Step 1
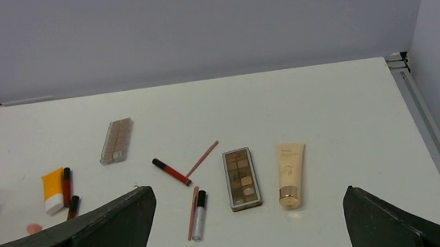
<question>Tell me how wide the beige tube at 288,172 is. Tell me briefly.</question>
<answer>Approximately 3.7 centimeters.</answer>
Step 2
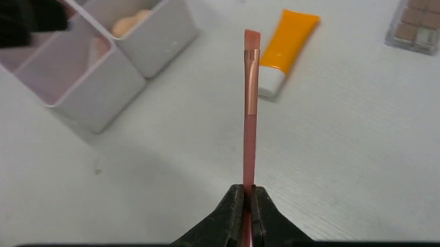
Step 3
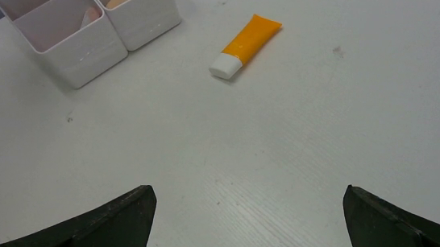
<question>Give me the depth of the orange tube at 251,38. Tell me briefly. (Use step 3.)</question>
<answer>Estimated at 41.1 centimeters.</answer>
